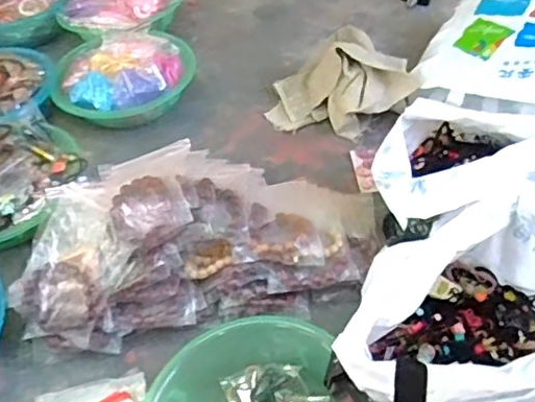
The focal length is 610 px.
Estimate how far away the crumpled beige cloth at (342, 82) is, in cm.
103.3
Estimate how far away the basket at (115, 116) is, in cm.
104.3
